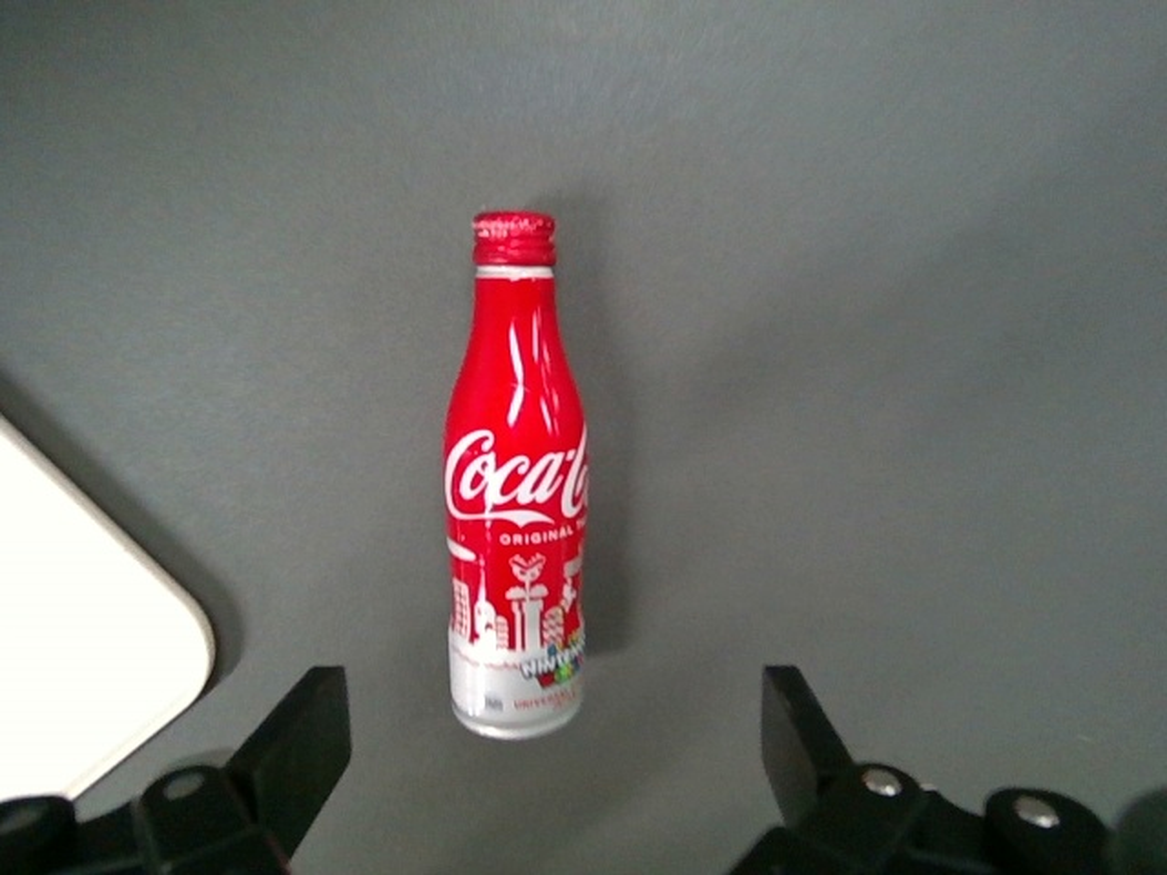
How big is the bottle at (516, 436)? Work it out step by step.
True span: about 18.4 cm
Endpoints: (516, 212), (516, 737)
Span in the image = 737 - 212 = 525 px
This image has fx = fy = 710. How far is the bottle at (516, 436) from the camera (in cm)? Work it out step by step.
Depth = focal length * true span / span in the image = 710 * 18.4 / 525 = 24.9 cm
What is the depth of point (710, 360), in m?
0.28
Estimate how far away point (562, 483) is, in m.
0.24
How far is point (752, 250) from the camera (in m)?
0.27
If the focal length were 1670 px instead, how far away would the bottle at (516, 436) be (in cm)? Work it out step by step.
Depth = focal length * true span / span in the image = 1670 * 18.4 / 525 = 58.5 cm
